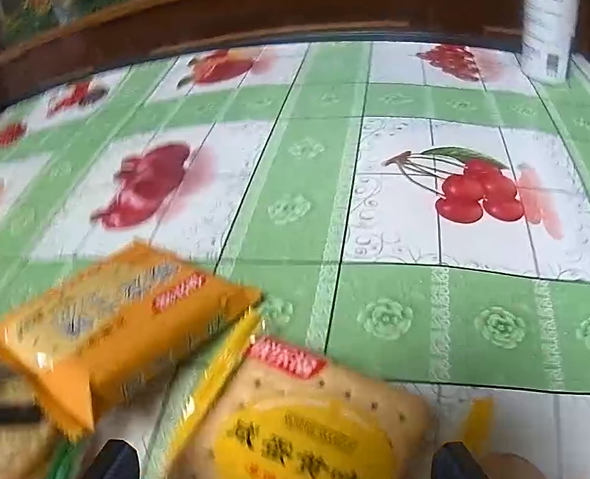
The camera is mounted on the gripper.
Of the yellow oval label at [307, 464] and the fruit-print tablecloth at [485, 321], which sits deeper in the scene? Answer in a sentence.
Depth comparison of the yellow oval label at [307, 464] and the fruit-print tablecloth at [485, 321]: the farther is the fruit-print tablecloth.
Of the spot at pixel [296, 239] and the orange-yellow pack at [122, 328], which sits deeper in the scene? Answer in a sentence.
Depth comparison of the spot at pixel [296, 239] and the orange-yellow pack at [122, 328]: the farther is the spot at pixel [296, 239].
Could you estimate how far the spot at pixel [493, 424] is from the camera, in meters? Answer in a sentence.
The camera sees the spot at pixel [493, 424] at a depth of 0.136 meters.
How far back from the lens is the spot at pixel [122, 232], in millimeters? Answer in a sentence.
The spot at pixel [122, 232] has a depth from the camera of 245 millimeters.
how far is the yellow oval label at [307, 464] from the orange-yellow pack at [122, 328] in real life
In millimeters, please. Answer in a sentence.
The direct distance between the orange-yellow pack at [122, 328] and the yellow oval label at [307, 464] works out to 82 millimeters.
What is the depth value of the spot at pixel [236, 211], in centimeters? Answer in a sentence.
From the lens, the spot at pixel [236, 211] is about 24.1 centimeters away.
